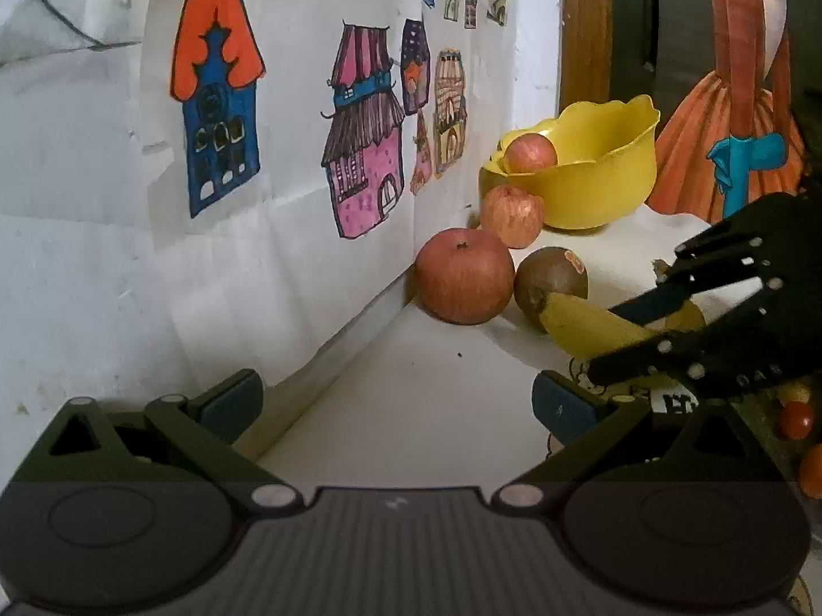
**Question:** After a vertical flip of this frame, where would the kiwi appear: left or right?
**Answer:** right

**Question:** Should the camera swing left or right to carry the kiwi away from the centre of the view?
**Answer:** left

